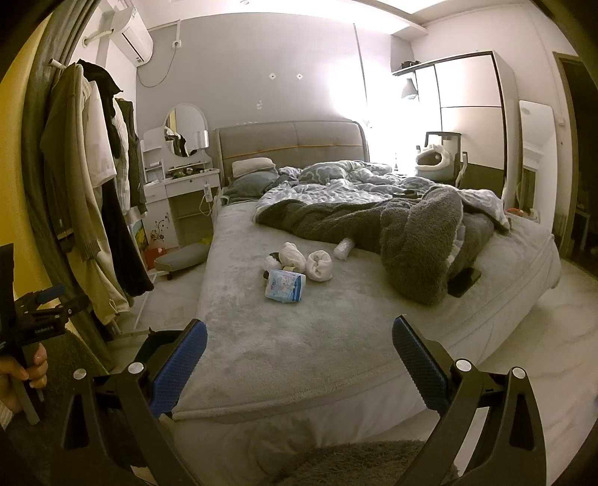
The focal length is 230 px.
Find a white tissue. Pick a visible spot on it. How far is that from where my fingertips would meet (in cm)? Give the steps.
Where the fingertips would meet: at (301, 314), depth ≈ 12.9 cm
White tissue: at (318, 265), depth ≈ 47.4 cm
Ahead = object depth - fingertip depth = 47.4 - 12.9 = 34.5 cm
Right of the fingertips ≈ 3.9 cm
Down from the fingertips ≈ -0.7 cm
Distance = √(ahead² + right² + down²) = √(34.5² + 3.9² + (-0.7)²) = 34.7 cm
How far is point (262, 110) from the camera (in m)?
1.943
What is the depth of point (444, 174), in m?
1.653
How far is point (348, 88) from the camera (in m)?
2.080
